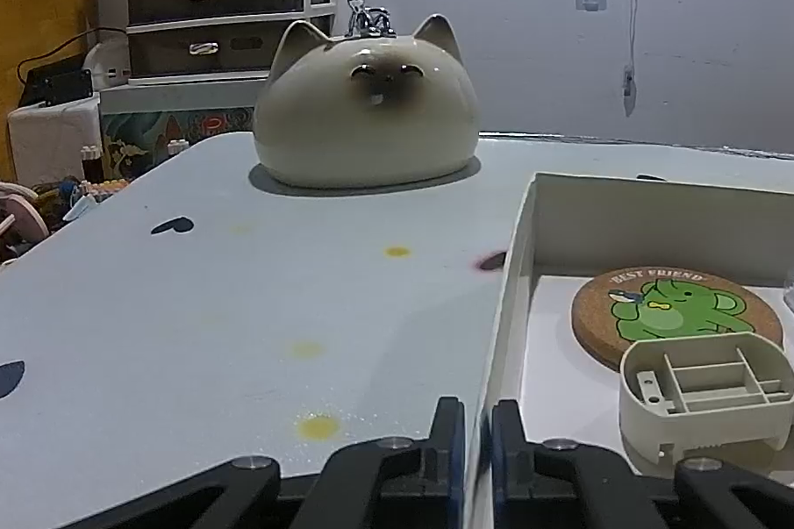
**Question:** Please compare the pale table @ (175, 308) and the cream ceramic cat-shaped pot and say which is nearer to the camera.
Options: the cream ceramic cat-shaped pot | the pale table
**Answer:** the pale table

**Question:** How wide should I open the fingers to get around the cream ceramic cat-shaped pot?
Options: 11.0cm | 25.7cm | 39.2cm | 16.8cm
**Answer:** 16.8cm

